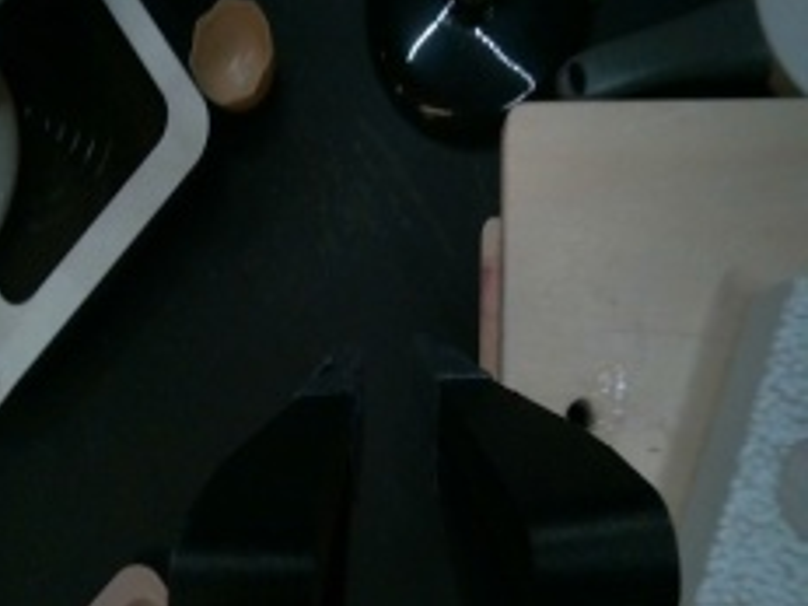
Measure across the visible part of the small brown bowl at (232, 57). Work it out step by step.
Actual size ≈ 5.0 cm
Edges: (190, 54), (274, 54)
Size in pixels = 274 - 190 = 84 px
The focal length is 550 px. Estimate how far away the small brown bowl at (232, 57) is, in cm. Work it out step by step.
Distance = focal length * actual size / size in pixels = 550 * 5.0 / 84 = 32.7 cm
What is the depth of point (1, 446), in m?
0.318
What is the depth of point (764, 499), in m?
0.140
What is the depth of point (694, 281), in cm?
16.6
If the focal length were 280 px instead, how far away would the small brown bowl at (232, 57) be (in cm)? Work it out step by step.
Distance = focal length * actual size / size in pixels = 280 * 5.0 / 84 = 16.7 cm
